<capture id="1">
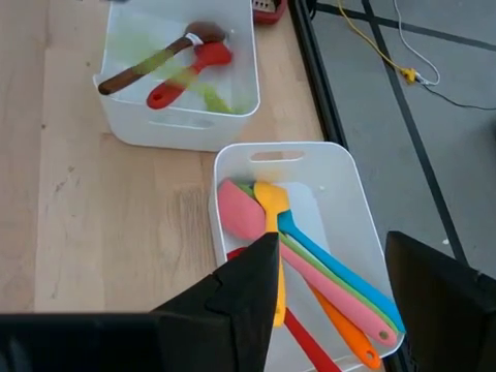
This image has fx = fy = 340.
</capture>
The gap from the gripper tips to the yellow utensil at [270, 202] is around 21.7 centimeters.
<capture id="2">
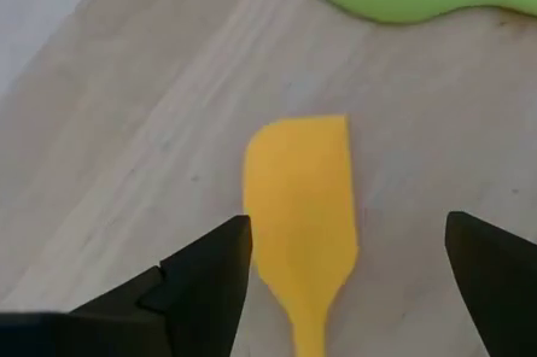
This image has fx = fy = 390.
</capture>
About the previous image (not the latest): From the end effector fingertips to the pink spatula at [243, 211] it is 21.5 centimeters.
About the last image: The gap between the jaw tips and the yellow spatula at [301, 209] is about 3.0 centimeters.
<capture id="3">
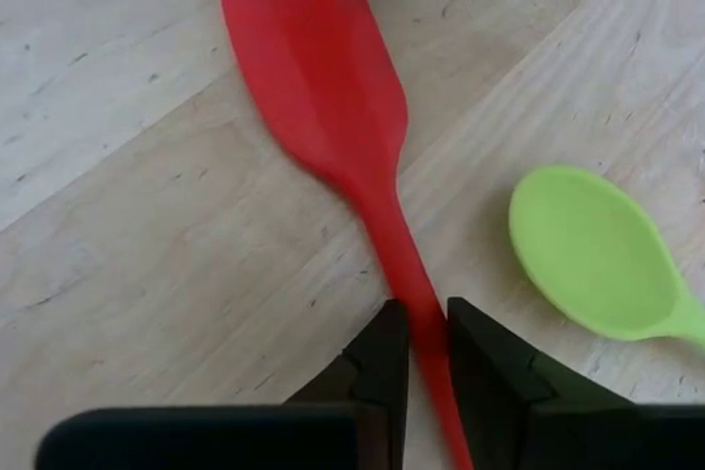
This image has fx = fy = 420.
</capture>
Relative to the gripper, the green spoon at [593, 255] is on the right.
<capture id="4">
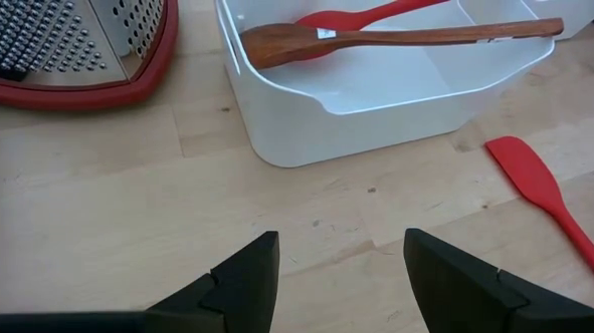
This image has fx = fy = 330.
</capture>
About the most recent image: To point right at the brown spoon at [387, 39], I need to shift 4.2 centimeters right and 7.2 centimeters up.
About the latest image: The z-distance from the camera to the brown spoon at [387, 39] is 22.0 centimeters.
